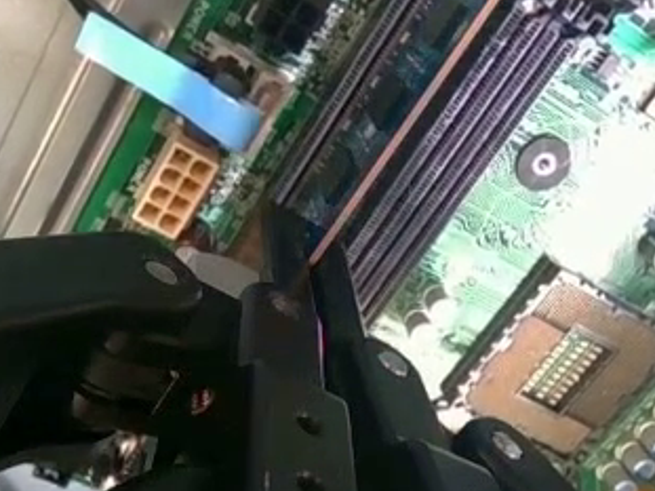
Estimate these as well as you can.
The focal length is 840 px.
Depth-wise, which is further back, the spot at pixel 540,95 or the spot at pixel 102,306? Answer in a sentence.
Of the two, the spot at pixel 540,95 and the spot at pixel 102,306, the farther is the spot at pixel 540,95.
Could you estimate how far the spot at pixel 632,142 is from the camera? [inches] Answer in a sentence.
The estimated depth of the spot at pixel 632,142 from the camera is 7.2 in.
Find out if the spot at pixel 340,317 is farther than 3.1 in from the camera
Return a boolean.
True
Looking at this photo, what's the depth of the spot at pixel 437,123? [inches] Answer in a sentence.
The depth of the spot at pixel 437,123 is 6.6 in.
I'd like the distance from the camera to the spot at pixel 378,367. [inches] Answer in a sentence.
The range from the camera to the spot at pixel 378,367 is 4.7 in.
What is the depth value of the spot at pixel 363,388? [inches] Answer in a sentence.
The spot at pixel 363,388 appears at a camera distance of 4.4 in.
Distance, the spot at pixel 437,123 to the spot at pixel 102,306? [inches] Answer in a sentence.
Between the spot at pixel 437,123 and the spot at pixel 102,306, the distance is 3.7 in.
